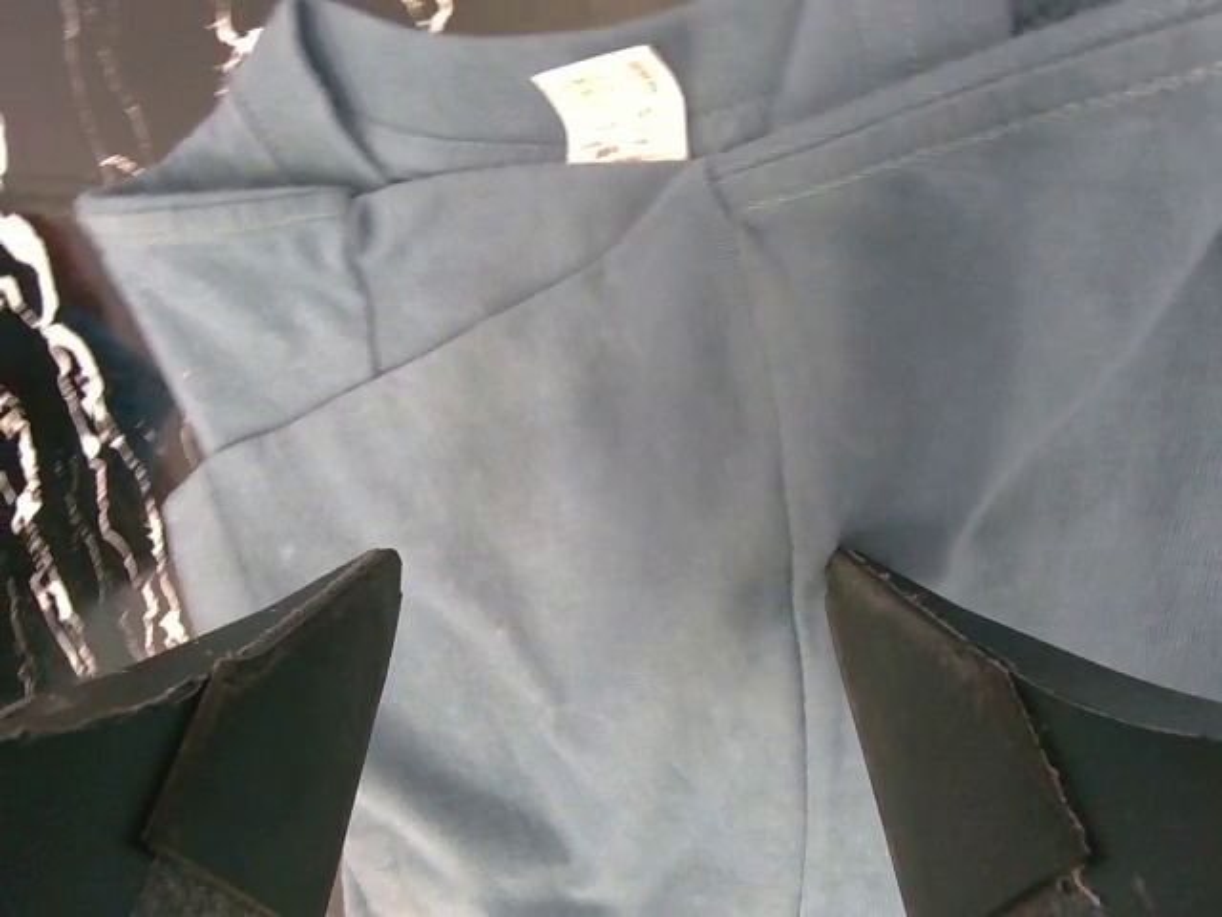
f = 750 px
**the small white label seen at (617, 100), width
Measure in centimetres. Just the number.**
2.6

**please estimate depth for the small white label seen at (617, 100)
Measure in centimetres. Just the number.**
15.0

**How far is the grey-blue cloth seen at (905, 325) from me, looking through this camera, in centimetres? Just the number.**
13.9

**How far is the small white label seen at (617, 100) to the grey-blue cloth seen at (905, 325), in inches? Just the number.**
2.9

